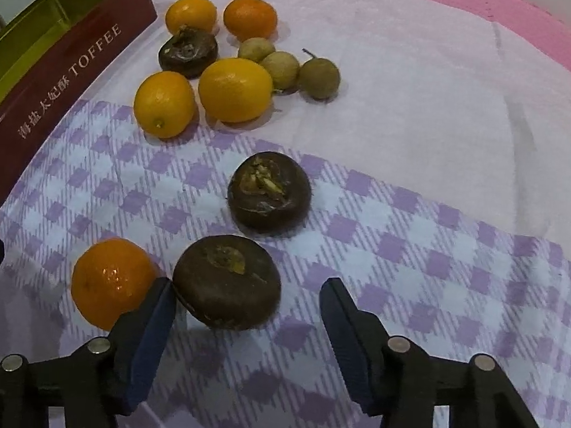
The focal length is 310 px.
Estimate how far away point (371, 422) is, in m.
0.099
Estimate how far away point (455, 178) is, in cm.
14.4
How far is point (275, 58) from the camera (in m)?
0.169
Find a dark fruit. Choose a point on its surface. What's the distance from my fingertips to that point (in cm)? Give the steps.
Where the fingertips would meet: at (250, 289), depth ≈ 12.9 cm
Dark fruit: at (225, 277), depth ≈ 9.8 cm
Ahead = object depth - fingertip depth = 9.8 - 12.9 = -3.1 cm
Right of the fingertips ≈ -0.8 cm
Down from the fingertips ≈ -1.3 cm
Distance = √(ahead² + right² + down²) = √((-3.1)² + (-0.8)² + (-1.3)²) = 3.5 cm
